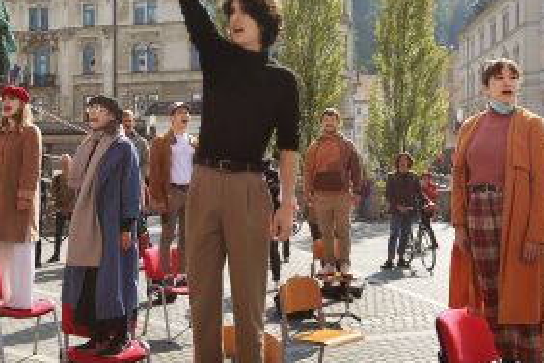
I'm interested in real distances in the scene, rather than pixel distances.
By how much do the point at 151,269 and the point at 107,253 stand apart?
2709mm

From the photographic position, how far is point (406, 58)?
120 ft

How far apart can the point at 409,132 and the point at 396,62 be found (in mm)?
2971

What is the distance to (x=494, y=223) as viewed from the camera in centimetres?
511

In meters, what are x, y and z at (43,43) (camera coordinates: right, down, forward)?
(-17.72, -10.70, 66.08)

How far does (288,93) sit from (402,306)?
747 centimetres

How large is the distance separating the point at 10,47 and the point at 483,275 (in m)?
17.7

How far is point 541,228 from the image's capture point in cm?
490

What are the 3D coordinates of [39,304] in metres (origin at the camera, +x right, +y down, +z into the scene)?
(-1.96, 1.03, 7.21)

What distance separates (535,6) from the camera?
64490 mm

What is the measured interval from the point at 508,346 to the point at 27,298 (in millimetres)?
4353

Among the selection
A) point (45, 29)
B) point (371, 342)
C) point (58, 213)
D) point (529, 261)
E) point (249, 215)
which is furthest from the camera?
point (45, 29)

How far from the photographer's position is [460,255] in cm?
531

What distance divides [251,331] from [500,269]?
5.74 feet

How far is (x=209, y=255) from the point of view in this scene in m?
3.89

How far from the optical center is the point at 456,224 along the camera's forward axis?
17.1ft

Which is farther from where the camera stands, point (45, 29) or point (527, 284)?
point (45, 29)

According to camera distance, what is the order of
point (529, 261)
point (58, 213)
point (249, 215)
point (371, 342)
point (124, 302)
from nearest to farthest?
point (249, 215)
point (529, 261)
point (124, 302)
point (371, 342)
point (58, 213)

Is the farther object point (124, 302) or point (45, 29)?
point (45, 29)

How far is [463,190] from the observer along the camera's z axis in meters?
5.31

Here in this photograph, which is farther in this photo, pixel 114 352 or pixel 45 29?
pixel 45 29

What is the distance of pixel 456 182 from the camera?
17.7 ft

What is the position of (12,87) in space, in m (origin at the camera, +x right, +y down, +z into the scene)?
(-2.35, -0.85, 7.71)
